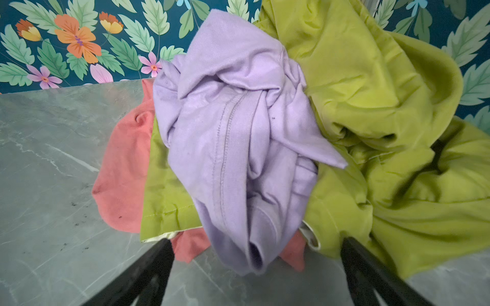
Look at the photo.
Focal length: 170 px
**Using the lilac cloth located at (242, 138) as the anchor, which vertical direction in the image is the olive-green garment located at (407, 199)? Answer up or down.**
Down.

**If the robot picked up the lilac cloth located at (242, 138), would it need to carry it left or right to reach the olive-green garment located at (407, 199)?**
Right.

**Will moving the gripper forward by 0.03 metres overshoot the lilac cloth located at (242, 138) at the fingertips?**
No.

